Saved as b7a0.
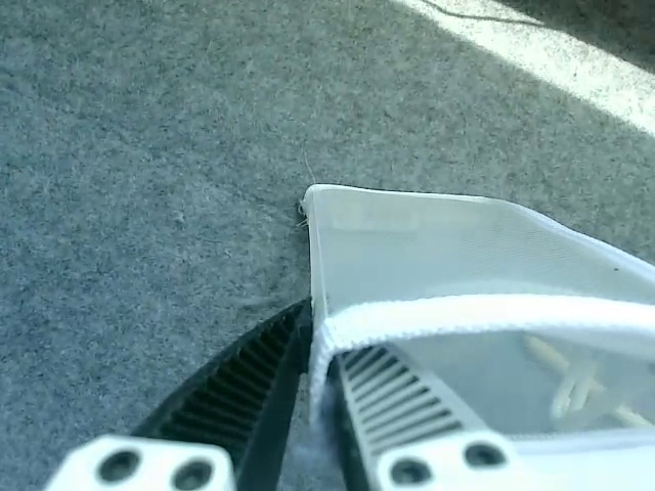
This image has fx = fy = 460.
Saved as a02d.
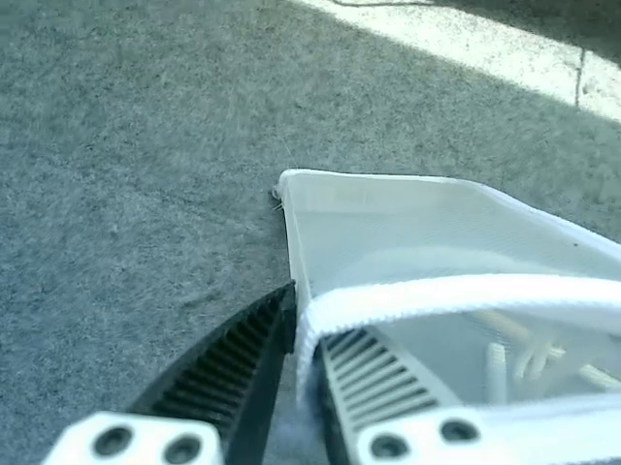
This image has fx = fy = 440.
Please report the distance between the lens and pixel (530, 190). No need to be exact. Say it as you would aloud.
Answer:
Thirty-one centimetres.
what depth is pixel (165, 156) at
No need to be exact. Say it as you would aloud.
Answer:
Thirty-one centimetres.
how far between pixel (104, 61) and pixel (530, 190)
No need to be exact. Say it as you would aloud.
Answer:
Thirty-two centimetres.
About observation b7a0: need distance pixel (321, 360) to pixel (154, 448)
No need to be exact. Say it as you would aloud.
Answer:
Four centimetres.
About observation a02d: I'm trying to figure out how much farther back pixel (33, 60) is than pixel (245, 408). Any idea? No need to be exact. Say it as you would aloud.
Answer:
Twenty-three centimetres.
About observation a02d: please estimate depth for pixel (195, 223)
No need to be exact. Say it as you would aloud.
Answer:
Thirty centimetres.
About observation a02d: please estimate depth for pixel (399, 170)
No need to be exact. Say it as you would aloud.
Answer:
Thirty-one centimetres.
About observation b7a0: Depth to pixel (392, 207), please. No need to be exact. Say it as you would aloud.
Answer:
Twenty-nine centimetres.
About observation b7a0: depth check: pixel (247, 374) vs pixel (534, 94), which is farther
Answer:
Pixel (534, 94).
